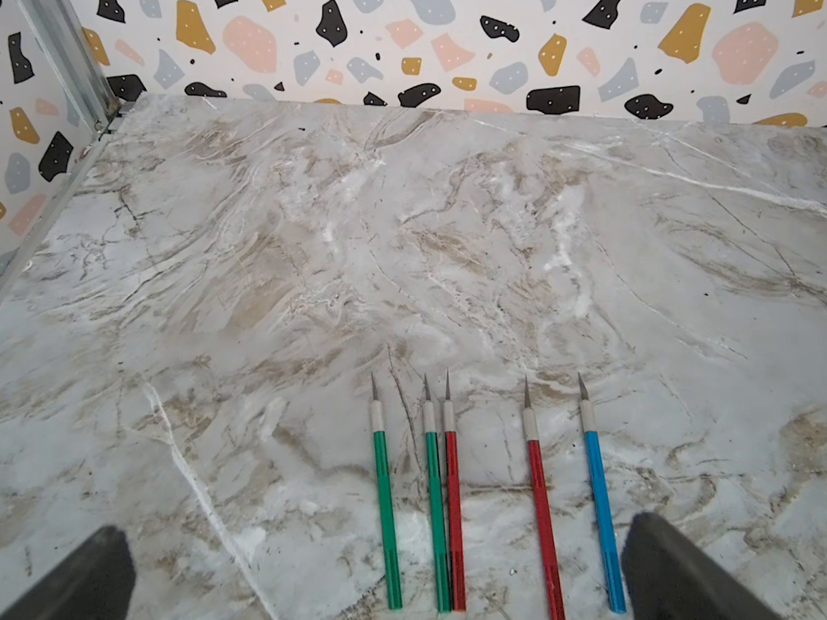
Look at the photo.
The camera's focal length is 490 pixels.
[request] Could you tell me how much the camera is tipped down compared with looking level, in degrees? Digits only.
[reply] 56
